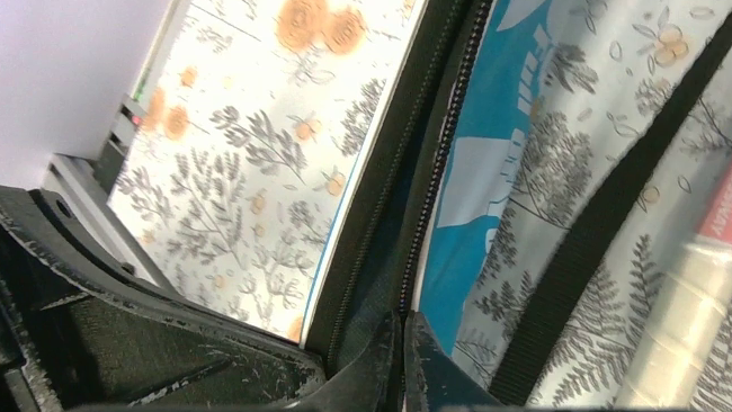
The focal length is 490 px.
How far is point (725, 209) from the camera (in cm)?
18.7
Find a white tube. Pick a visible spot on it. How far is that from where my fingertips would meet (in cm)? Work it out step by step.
Where the fingertips would meet: at (404, 323), depth ~ 14.9 cm
White tube: at (688, 313), depth ~ 19.0 cm
Ahead = object depth - fingertip depth = 19.0 - 14.9 = 4.1 cm
Right of the fingertips ~ 11.2 cm
Down from the fingertips ~ 0.1 cm
Straight-line distance = sqrt(ahead**2 + right**2 + down**2) = sqrt(4.1**2 + 11.2**2 + 0.1**2) = 11.9 cm
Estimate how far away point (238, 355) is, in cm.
17.0
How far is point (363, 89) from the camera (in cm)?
30.1
